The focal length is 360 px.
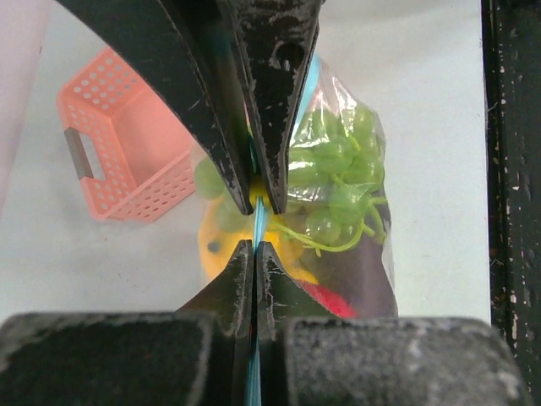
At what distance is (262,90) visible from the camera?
100 mm

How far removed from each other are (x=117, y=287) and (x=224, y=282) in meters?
0.428

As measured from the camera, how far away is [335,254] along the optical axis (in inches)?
7.10

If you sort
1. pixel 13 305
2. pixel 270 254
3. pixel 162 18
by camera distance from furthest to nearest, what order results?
pixel 13 305, pixel 270 254, pixel 162 18

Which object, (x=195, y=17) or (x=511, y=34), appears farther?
(x=511, y=34)

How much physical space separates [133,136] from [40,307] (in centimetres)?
28.4

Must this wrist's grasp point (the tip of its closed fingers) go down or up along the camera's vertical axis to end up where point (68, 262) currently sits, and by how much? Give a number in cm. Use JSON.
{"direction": "down", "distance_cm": 6.7}

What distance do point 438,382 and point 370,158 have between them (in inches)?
6.26

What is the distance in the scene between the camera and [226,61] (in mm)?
107

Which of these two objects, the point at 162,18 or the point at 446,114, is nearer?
the point at 162,18

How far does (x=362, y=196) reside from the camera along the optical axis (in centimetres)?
18.0

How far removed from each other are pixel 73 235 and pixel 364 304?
0.473 metres

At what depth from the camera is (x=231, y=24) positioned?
0.083 meters

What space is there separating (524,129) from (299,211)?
27.8 centimetres

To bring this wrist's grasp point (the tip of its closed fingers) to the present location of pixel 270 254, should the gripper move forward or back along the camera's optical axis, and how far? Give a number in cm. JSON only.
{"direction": "back", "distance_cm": 2.2}

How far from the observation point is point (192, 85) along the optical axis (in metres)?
0.097

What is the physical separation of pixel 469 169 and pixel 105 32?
348 mm

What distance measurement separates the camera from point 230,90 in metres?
0.115

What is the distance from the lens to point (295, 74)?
0.316 feet

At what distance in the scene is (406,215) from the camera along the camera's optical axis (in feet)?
1.172

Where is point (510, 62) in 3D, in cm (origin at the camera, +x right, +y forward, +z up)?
(22.9, 35.0, 13.4)

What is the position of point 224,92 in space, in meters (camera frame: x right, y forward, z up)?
(-0.014, 0.111, 0.034)

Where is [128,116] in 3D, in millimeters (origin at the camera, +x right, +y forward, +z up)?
(-208, 526, 127)

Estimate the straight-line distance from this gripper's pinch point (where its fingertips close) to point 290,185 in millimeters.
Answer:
39

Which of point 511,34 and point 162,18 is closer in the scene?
point 162,18

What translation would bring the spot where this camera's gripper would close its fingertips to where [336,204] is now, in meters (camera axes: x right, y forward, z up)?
(0.037, 0.027, 0.019)

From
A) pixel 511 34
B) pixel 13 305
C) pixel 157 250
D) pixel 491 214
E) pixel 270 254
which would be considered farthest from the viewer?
pixel 13 305
